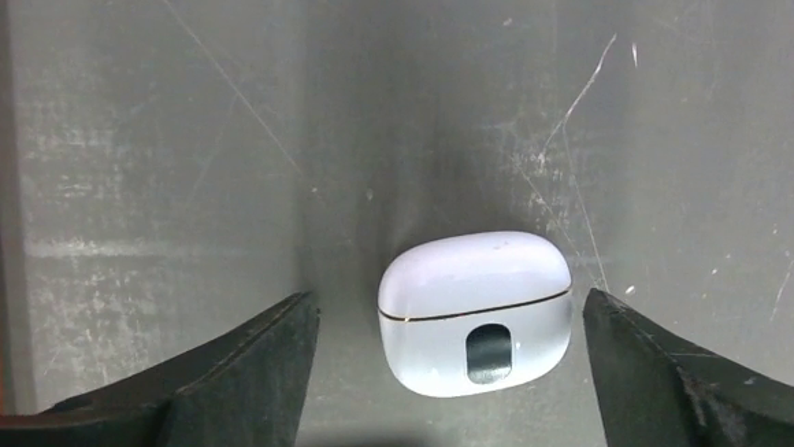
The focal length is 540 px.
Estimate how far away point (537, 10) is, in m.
0.137
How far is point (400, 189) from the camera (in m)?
0.145
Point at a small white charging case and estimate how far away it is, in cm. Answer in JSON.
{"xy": [475, 307], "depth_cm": 13.7}
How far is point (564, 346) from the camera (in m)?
0.146
